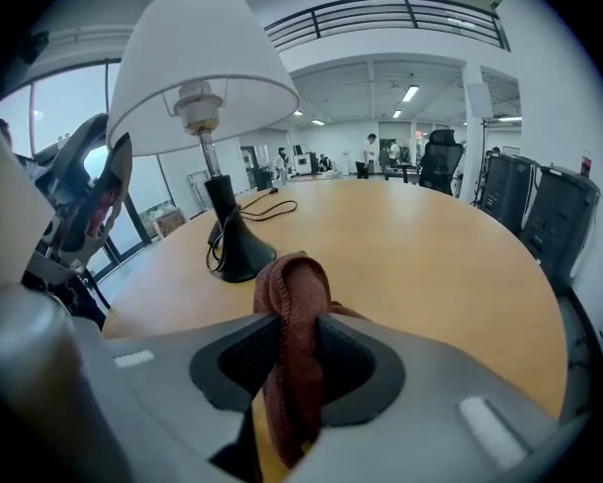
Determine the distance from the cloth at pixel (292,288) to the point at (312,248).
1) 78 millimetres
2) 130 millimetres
2
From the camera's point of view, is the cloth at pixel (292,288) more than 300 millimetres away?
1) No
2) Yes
1
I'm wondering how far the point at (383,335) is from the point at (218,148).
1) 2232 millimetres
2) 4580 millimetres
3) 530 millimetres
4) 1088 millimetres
2
